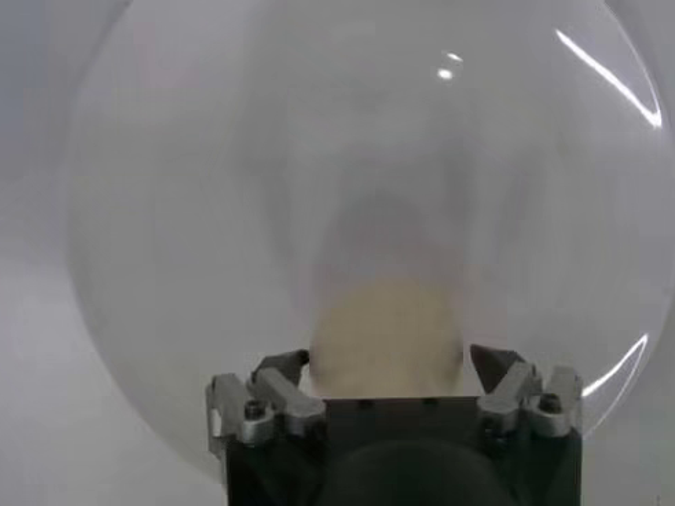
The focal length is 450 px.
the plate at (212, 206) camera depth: 24.5 cm.
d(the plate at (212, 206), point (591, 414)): 23.8 cm.
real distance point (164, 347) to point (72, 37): 17.3 cm.
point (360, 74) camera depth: 24.8 cm.
